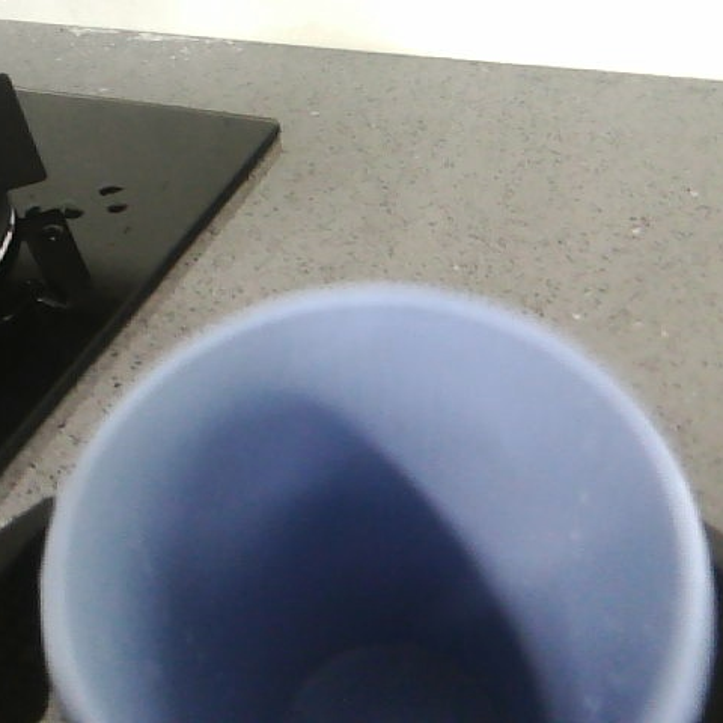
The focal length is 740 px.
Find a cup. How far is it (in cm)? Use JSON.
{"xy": [386, 499], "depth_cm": 13.8}
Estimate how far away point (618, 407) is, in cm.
10.3
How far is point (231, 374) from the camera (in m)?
0.12
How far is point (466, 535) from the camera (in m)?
0.13
